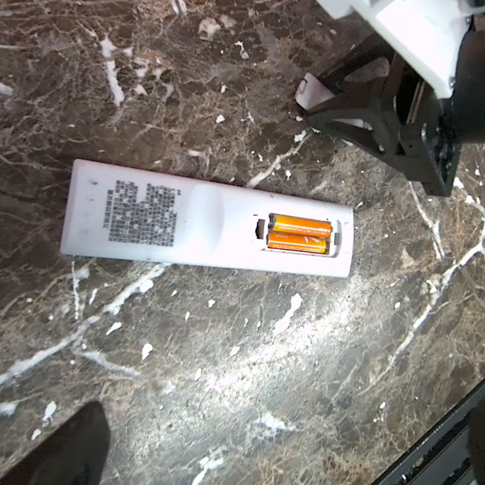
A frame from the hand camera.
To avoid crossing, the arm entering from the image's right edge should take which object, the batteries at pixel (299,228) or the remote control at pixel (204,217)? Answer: The batteries
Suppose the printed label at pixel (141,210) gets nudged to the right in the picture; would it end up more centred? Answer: Yes
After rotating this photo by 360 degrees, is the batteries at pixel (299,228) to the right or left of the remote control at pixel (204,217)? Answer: Right
